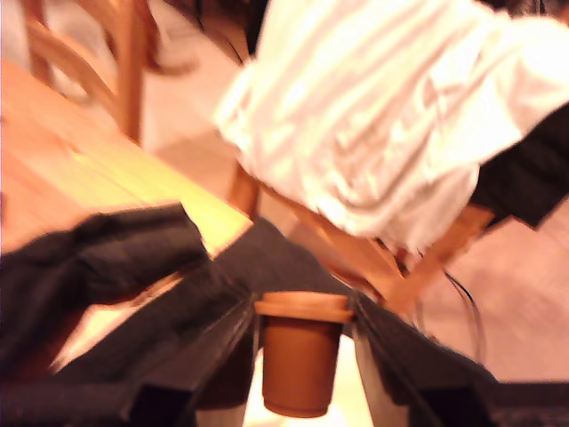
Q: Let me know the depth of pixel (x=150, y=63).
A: 177.1 cm
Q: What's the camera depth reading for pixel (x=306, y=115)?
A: 46.7 cm
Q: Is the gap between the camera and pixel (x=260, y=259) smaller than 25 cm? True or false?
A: false
